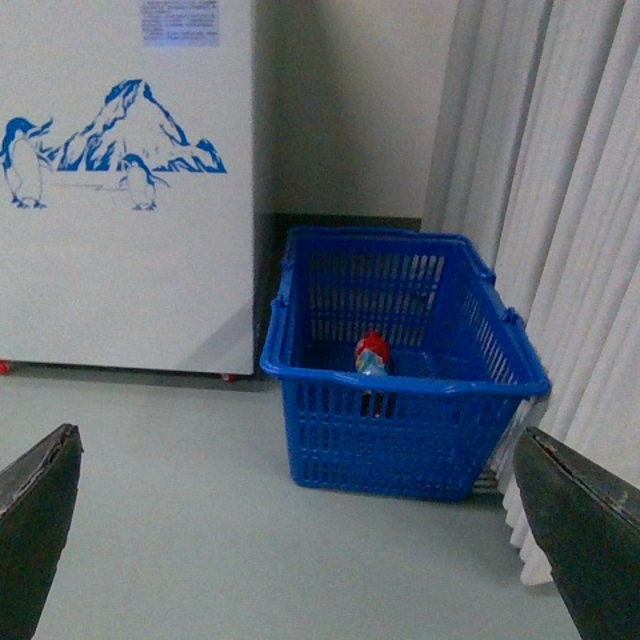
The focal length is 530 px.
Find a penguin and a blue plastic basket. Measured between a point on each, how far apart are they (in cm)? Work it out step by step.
Penguin: pixel (19, 156), depth ≈ 74.8 cm
Blue plastic basket: pixel (416, 432), depth ≈ 69.8 cm
Difference across the image ≈ 66.6 cm
Depth difference = 74.8 − 69.8 = 5.0 cm
Straight-line distance = √(difference across the image² + depth difference²) = √(66.6² + 5.0²) = 66.8 cm
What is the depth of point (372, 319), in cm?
103.3
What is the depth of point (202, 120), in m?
0.701
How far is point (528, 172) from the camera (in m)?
0.675
